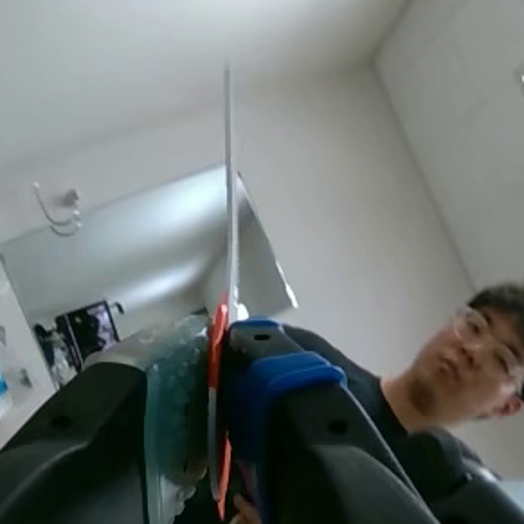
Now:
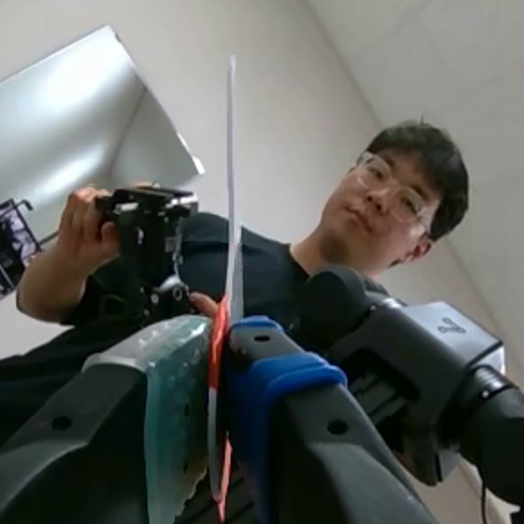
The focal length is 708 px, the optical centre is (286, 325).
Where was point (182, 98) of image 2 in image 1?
[289, 235]
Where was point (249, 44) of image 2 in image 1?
[359, 195]
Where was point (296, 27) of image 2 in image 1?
[405, 186]
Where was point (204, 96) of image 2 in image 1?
[309, 236]
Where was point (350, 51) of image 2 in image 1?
[453, 214]
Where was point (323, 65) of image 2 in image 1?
[425, 223]
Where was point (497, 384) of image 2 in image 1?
out of view
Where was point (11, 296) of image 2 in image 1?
hidden
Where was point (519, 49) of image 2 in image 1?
out of view
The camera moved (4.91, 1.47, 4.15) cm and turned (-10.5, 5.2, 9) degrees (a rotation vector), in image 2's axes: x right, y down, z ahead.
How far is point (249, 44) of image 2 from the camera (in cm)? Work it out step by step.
Match in image 1: (359, 195)
Lens distortion: small
With the camera's turn undone = (359, 195) rotated by (10.5, -5.2, -9) degrees = (264, 50)
Disparity in x = 264 - 249 = 15 px
Pixels from centre = 264 - 286 = -22 px
Depth = (focal length × move right - pixels from centre × move ahead) / disparity = (708 × 4.91 - (-22) × 4.15) / 15 = (3476.28 - (-91.3)) / 15 = 3567.58 / 15 = 237.8 cm
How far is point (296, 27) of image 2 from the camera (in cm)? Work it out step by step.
Match in image 1: (405, 186)
Lens distortion: small
With the camera's turn undone = (405, 186) rotated by (10.5, -5.2, -9) degrees = (310, 34)
Disparity in x = 310 - 296 = 14 px
Pixels from centre = 310 - 286 = 24 px
Depth = (focal length × move right - pixels from centre × move ahead) / disparity = (708 × 4.91 - 24 × 4.15) / 14 = (3476.28 - 99.6) / 14 = 3376.68 / 14 = 241.2 cm
